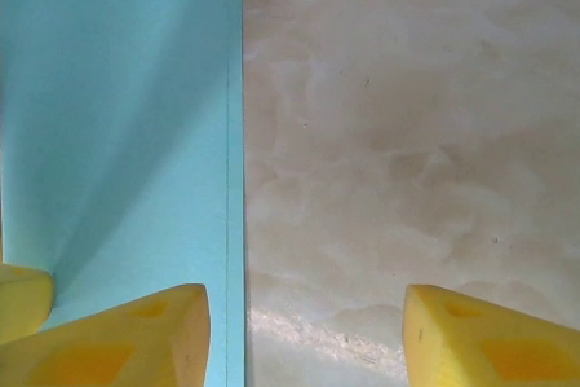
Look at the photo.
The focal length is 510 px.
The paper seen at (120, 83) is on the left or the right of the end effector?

left

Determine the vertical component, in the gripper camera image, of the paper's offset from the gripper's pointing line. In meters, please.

0.008 up

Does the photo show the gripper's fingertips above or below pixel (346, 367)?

above

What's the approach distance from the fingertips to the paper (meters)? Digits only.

0.091

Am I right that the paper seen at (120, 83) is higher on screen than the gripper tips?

yes

